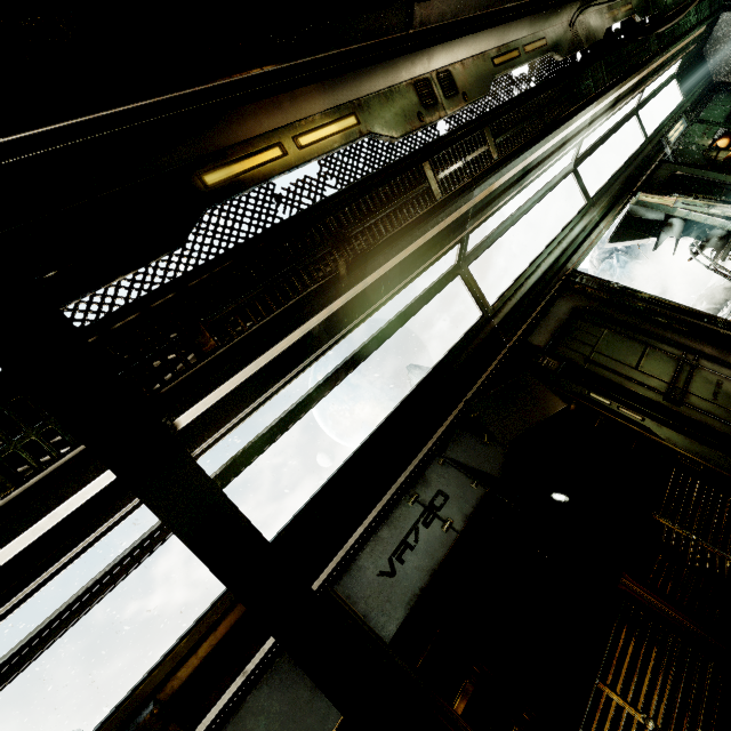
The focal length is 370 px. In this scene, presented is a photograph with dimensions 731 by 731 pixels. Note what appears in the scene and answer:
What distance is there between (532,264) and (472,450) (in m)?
2.97

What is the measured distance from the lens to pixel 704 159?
8.11 m

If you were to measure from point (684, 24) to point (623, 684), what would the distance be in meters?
12.6

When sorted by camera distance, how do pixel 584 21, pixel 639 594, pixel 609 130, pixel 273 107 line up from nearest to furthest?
pixel 273 107 → pixel 639 594 → pixel 584 21 → pixel 609 130

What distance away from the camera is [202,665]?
8.29 feet

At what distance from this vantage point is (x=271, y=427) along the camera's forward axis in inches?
115

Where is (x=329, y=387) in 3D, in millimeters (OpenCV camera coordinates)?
(-324, 201, 3291)

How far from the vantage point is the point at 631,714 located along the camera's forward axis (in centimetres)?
259

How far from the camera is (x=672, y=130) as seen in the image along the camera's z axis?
28.9 feet

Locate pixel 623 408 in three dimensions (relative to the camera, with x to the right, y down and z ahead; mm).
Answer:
(2857, 475, 4055)

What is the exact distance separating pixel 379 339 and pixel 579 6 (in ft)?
18.3

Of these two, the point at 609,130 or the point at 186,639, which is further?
the point at 609,130

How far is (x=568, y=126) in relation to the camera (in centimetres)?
499

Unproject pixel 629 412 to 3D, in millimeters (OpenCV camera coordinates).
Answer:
(2902, 520, 4012)

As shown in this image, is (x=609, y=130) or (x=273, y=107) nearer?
(x=273, y=107)

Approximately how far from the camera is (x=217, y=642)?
8.50ft

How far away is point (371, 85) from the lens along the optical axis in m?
2.89

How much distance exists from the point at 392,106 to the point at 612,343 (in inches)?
153

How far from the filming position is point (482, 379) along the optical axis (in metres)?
4.33

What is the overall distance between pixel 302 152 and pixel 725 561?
4.75m

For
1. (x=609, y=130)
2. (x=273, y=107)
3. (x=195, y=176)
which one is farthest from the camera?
(x=609, y=130)

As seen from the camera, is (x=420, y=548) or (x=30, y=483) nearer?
(x=30, y=483)

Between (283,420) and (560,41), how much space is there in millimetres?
5939
